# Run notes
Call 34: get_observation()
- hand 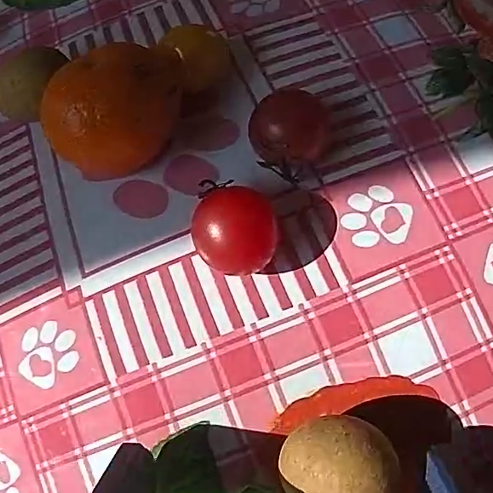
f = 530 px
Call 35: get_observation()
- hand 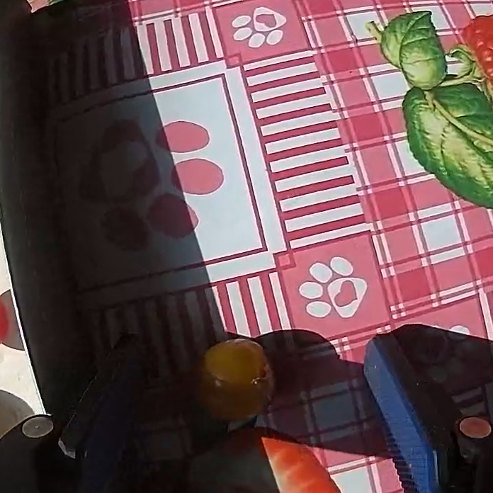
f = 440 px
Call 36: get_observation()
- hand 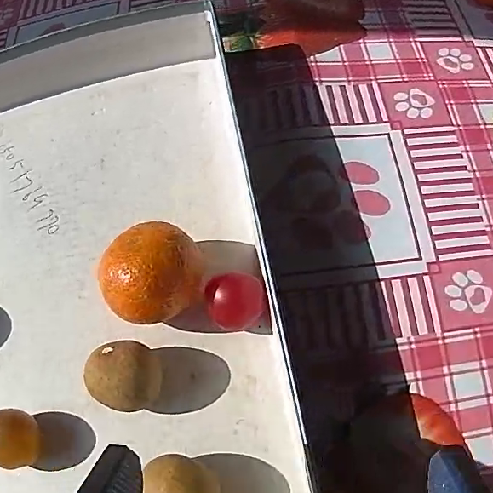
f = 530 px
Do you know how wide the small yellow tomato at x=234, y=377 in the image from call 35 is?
18 millimeters, roughly.
